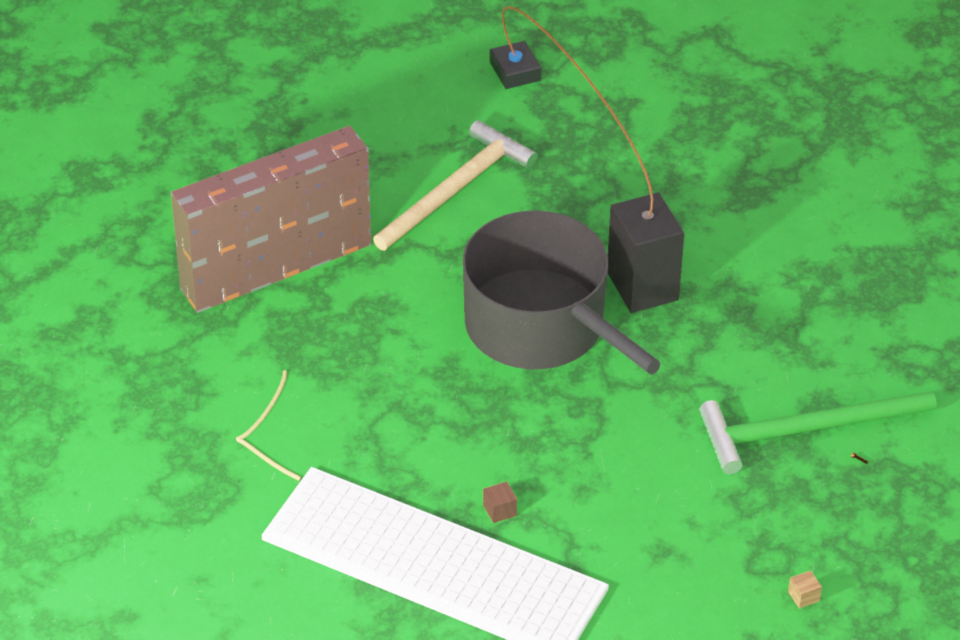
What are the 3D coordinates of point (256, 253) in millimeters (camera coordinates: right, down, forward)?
(-312, -93, 3845)

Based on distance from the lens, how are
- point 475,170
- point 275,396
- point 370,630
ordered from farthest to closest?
point 475,170, point 275,396, point 370,630

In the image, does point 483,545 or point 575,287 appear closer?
point 483,545

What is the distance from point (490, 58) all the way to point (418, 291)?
1.645ft

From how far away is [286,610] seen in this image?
349.9cm

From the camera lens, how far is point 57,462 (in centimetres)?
366.8

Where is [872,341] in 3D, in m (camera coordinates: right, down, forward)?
(0.546, 0.030, 3.834)

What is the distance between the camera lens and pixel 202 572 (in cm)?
354.0

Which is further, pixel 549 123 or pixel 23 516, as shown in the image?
pixel 549 123

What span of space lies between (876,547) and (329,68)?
120.2cm

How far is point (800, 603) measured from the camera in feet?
11.48

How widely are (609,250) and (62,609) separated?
0.94 m

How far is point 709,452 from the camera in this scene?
3.69 metres

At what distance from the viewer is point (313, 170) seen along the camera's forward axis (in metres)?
3.79

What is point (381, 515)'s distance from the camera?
3587 mm

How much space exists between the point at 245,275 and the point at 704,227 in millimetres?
670

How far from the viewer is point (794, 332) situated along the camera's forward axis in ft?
12.62
